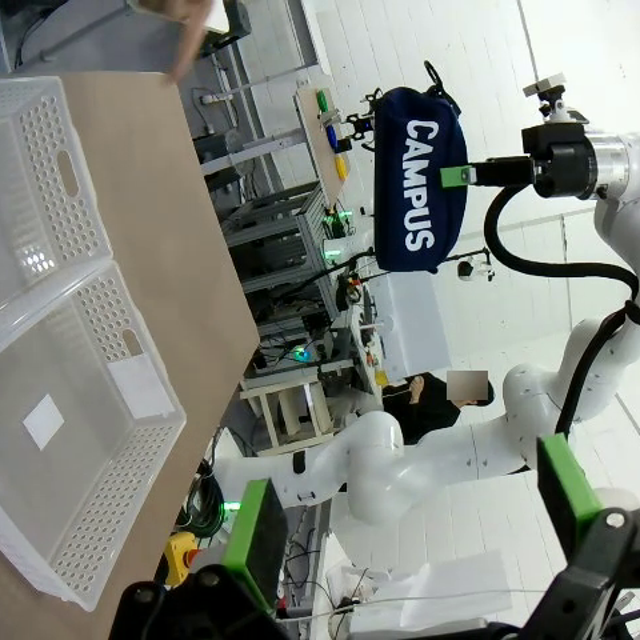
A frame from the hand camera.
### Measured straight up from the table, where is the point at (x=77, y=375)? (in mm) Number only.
0

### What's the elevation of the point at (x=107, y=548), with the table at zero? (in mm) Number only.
62

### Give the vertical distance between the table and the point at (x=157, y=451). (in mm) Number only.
59

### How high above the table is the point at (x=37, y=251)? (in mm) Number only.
0

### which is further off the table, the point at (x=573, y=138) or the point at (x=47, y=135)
point at (x=573, y=138)

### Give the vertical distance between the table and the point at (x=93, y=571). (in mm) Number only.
61

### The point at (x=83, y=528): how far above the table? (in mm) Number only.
21

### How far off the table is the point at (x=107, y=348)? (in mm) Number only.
17

